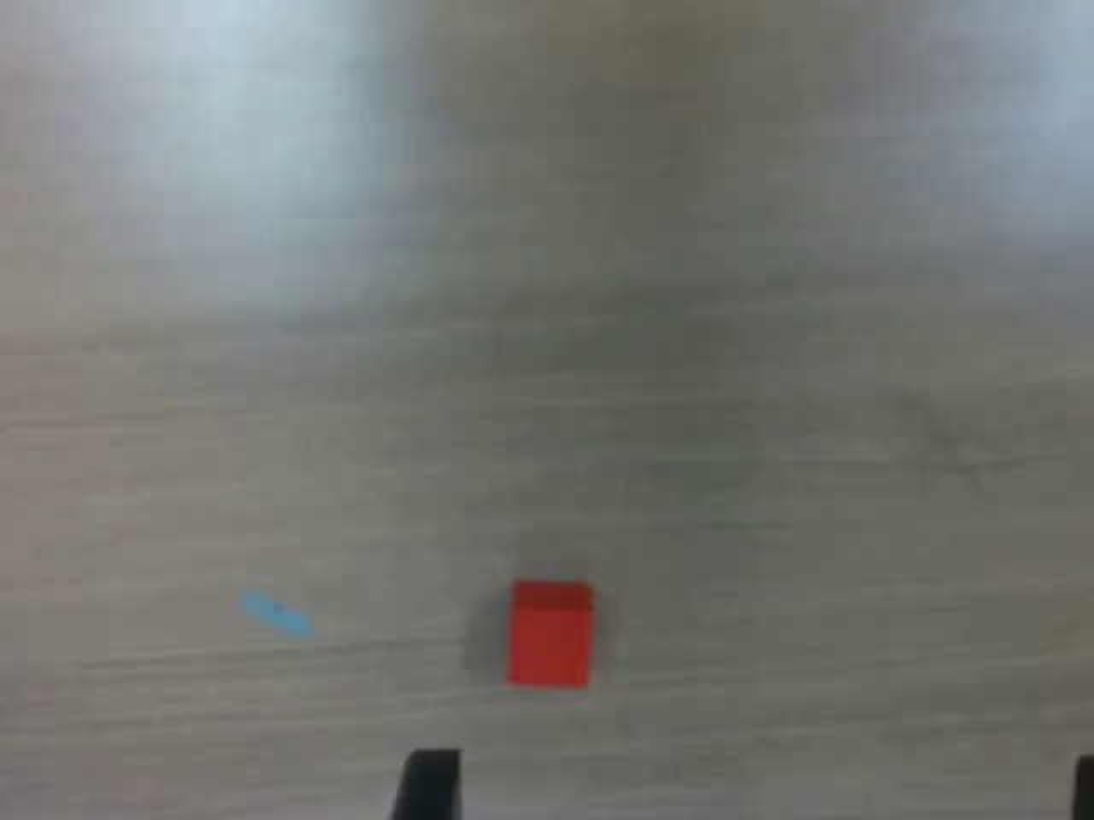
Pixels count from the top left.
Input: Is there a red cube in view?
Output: yes
